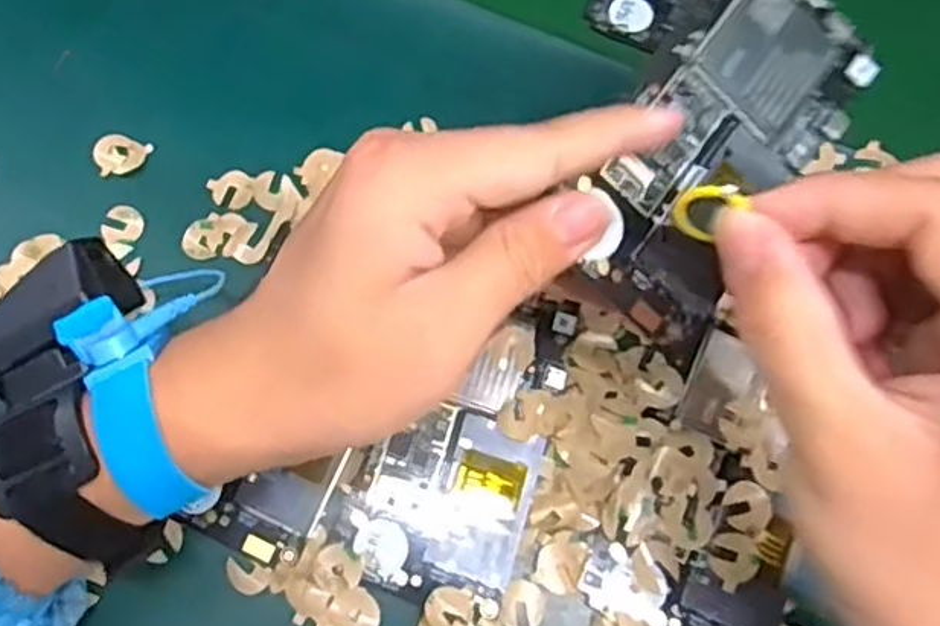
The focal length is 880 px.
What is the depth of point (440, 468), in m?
0.33
